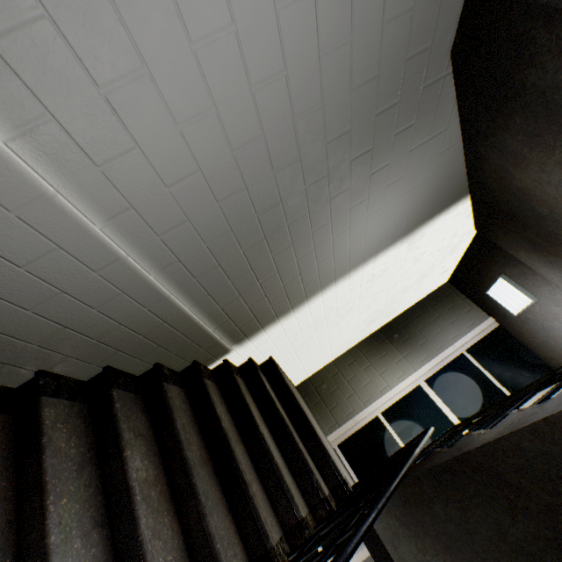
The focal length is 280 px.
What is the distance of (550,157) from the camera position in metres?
1.62

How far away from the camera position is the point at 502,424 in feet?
4.83

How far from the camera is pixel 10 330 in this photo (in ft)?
4.31

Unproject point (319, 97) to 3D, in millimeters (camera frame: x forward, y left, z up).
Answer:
(1304, -177, 854)

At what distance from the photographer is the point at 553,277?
3.16 m

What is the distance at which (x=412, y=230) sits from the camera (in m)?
2.86

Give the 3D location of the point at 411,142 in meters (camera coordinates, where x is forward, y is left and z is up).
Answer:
(1.88, -0.87, 0.93)

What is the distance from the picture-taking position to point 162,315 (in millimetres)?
1792

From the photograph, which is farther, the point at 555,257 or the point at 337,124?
the point at 555,257

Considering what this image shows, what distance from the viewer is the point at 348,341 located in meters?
4.52

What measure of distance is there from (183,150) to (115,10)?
432 millimetres

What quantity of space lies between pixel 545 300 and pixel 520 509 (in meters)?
3.40

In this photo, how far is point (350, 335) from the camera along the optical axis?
14.4 feet

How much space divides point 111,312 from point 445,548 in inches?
95.9

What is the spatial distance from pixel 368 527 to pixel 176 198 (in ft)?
5.60

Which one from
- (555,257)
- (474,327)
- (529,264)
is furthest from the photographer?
(474,327)

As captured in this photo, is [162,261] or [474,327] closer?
[162,261]

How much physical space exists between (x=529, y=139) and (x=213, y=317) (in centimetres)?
227

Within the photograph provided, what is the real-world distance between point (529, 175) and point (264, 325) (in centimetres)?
227

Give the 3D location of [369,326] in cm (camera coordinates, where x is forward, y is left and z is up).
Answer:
(455, -143, -73)

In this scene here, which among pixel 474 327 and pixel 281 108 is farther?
pixel 474 327

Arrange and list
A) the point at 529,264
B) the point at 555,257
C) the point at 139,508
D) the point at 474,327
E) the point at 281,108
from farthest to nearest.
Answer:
the point at 474,327
the point at 529,264
the point at 555,257
the point at 139,508
the point at 281,108

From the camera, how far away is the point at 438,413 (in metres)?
4.32
